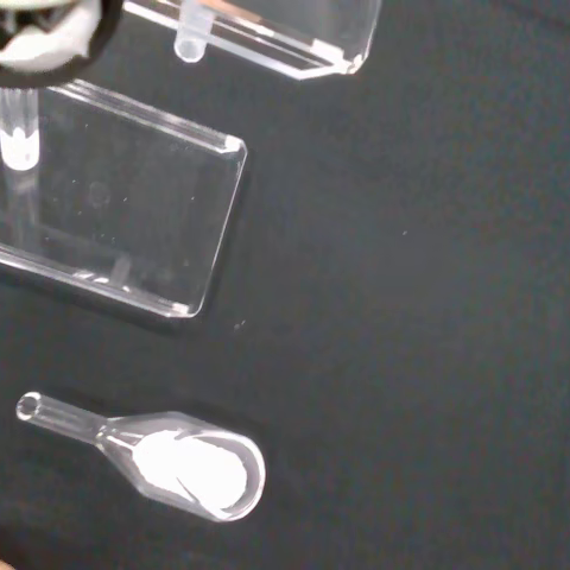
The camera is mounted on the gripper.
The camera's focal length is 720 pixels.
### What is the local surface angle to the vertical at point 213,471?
about 75°

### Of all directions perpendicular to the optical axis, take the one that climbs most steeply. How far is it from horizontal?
about 26°

